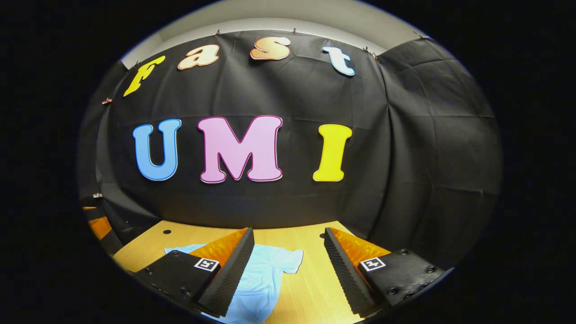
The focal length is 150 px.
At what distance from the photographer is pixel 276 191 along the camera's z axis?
563 millimetres

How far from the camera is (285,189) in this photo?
56.8 centimetres

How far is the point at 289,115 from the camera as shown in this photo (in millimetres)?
446

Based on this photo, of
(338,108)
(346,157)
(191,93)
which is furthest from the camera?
(346,157)

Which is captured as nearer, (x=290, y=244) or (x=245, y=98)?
(x=245, y=98)

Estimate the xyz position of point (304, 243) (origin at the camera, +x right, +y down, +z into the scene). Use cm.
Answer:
(6.6, 37.3, 52.6)

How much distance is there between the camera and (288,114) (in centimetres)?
44.4

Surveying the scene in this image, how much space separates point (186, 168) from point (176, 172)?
59 millimetres

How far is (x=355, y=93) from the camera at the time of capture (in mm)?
487

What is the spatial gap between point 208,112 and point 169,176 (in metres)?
0.338

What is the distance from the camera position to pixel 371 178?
2.018 feet

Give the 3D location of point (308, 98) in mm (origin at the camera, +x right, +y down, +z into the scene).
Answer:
(69, -261, 444)

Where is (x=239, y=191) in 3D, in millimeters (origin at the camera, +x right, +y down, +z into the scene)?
(-194, 117, 533)

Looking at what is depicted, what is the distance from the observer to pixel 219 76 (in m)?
0.346

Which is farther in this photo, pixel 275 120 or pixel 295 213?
pixel 295 213

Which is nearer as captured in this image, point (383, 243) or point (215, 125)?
point (215, 125)

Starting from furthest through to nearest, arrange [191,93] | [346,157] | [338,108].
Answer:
1. [346,157]
2. [338,108]
3. [191,93]

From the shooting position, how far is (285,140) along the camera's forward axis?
1.616 feet

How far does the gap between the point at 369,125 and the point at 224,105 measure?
22.93 inches

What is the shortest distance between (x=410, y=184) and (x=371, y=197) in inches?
8.80

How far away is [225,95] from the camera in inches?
14.91

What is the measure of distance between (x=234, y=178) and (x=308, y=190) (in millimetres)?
304

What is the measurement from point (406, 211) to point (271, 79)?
852 mm
